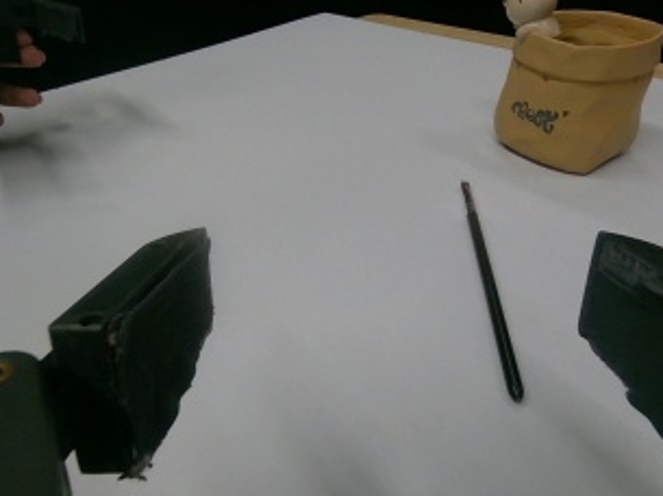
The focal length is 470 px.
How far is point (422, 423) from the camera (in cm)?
17.0
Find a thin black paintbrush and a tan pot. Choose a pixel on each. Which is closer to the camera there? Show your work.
Thin black paintbrush: pixel (505, 346), depth: about 18.8 cm
Tan pot: pixel (579, 77), depth: about 25.3 cm
Comparison: 18.8 < 25.3
Closer: thin black paintbrush
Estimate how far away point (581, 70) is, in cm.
25.1
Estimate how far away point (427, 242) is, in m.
0.251
